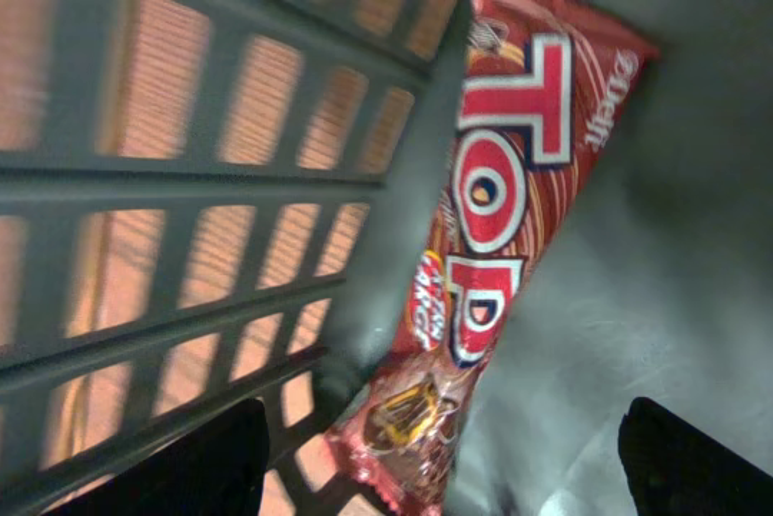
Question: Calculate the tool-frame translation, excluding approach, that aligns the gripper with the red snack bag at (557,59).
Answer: Right: 0.031 m, then up: 0.066 m.

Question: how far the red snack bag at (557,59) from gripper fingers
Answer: ~0.096 m.

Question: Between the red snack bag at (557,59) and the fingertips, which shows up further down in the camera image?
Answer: The fingertips.

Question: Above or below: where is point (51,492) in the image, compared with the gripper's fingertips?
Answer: Below.

